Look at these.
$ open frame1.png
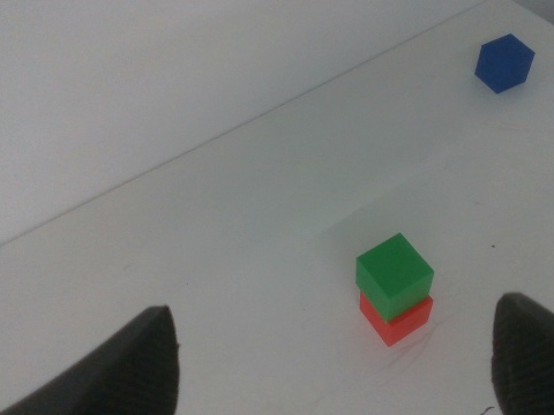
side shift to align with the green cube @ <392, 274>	0.057 meters right.
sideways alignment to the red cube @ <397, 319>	0.065 meters right.
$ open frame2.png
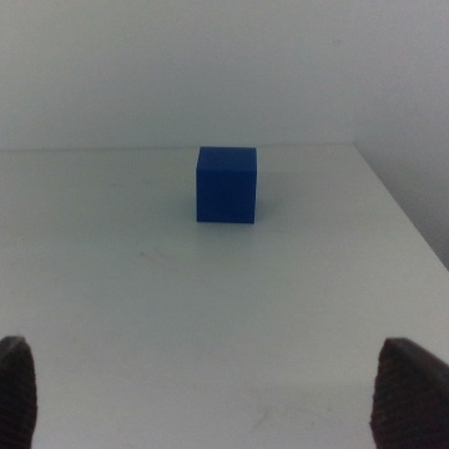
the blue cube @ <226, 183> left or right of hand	Right.
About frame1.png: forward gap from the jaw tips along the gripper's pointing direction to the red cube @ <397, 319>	0.306 meters.
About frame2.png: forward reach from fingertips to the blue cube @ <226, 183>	0.353 meters.
